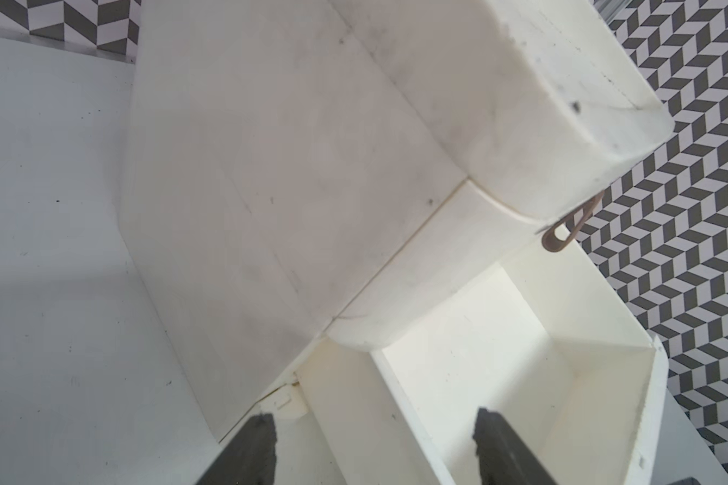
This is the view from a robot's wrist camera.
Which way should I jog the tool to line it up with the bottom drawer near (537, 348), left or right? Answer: Right.
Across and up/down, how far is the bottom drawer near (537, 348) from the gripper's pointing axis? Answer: Right by 15.3 cm; down by 15.0 cm.
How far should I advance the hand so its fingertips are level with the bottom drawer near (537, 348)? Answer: 16.7 cm.
